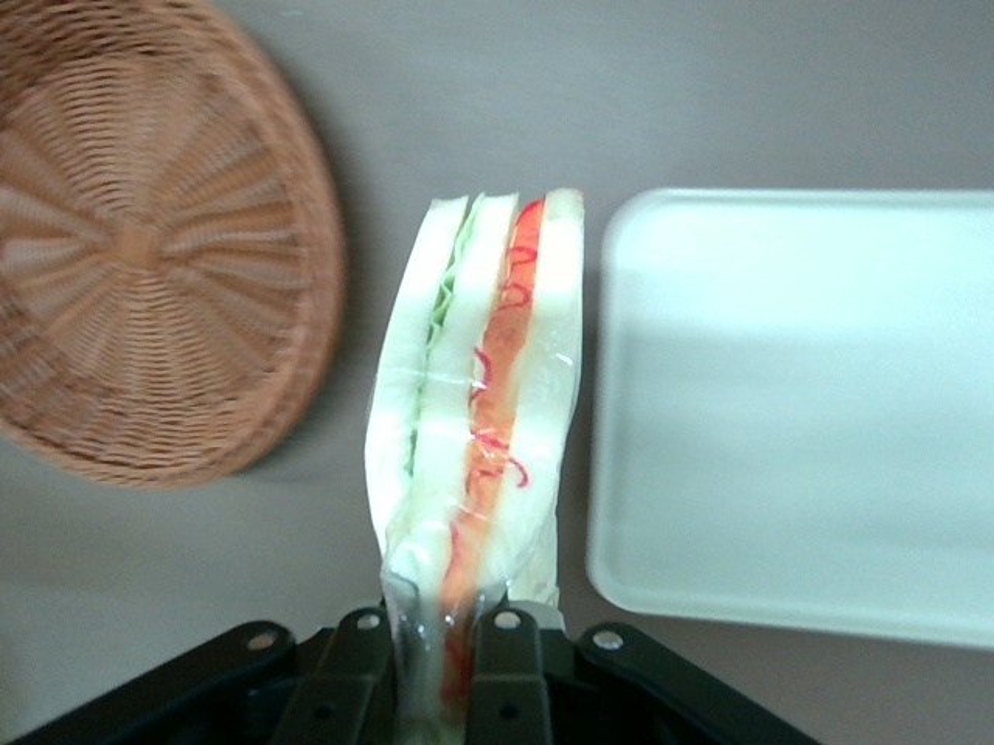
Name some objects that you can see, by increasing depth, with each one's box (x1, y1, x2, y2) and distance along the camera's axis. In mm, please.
white plastic tray: [589, 191, 994, 647]; 358 mm
brown wicker basket: [0, 0, 343, 486]; 370 mm

